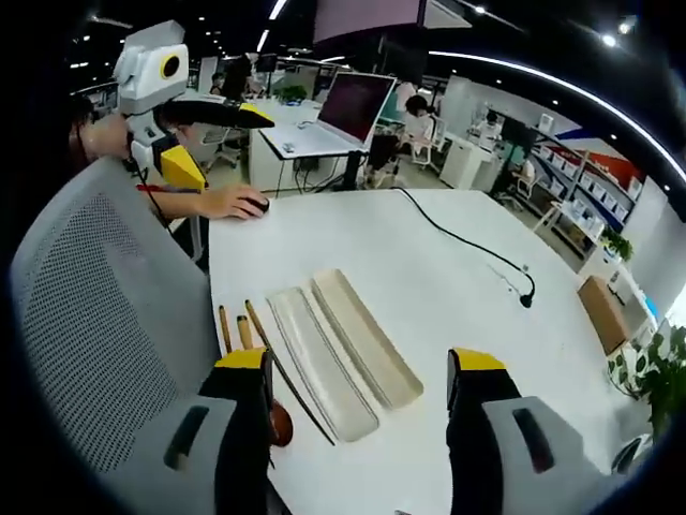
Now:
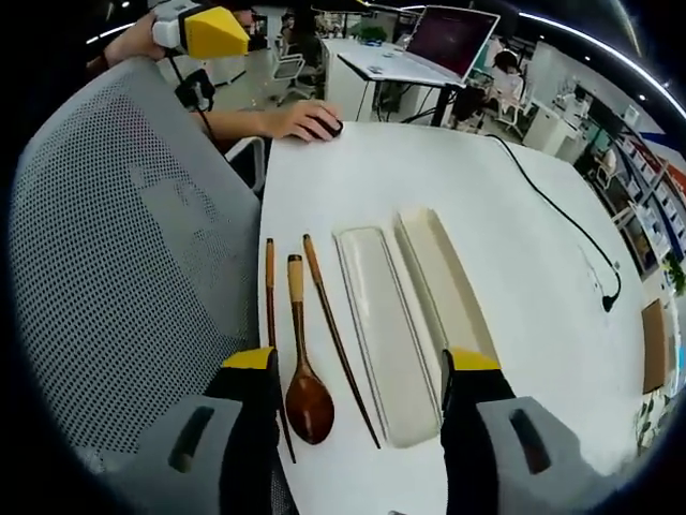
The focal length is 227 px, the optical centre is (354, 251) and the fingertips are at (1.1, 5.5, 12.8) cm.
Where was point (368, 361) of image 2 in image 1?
[310, 387]
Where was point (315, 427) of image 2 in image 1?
[282, 432]
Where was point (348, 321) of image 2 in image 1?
[289, 361]
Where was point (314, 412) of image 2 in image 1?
[280, 422]
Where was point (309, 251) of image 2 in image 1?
[251, 312]
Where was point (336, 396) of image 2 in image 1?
[291, 413]
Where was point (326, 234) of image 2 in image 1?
[260, 298]
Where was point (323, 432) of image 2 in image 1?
[288, 437]
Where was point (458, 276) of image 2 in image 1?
[365, 316]
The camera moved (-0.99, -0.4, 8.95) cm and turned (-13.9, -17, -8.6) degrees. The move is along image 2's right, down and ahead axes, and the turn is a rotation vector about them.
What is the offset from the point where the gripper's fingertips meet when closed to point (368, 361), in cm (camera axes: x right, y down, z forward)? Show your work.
Match in image 1: (310, 387)
Lens distortion: too large to triangulate
Depth ≈ 19.0 cm
Right of the camera ≈ 1.2 cm
Down from the camera ≈ 10.0 cm
From the fingertips = (right, down, depth) - fingertips = (1.2, 10.0, 19.0) - (1.1, 5.5, 12.8) = (0.1, 4.5, 6.2) cm
Between the fingers? no
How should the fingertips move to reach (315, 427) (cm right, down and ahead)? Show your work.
Match in image 1: (282, 432)
Lens distortion: too large to triangulate
Depth ≈ 13.5 cm
Right of the camera ≈ -3.0 cm
Down from the camera ≈ 13.7 cm
From the fingertips = (right, down, depth) - fingertips = (-3.0, 13.7, 13.5) - (1.1, 5.5, 12.8) = (-4.1, 8.2, 0.7) cm
Between the fingers? no
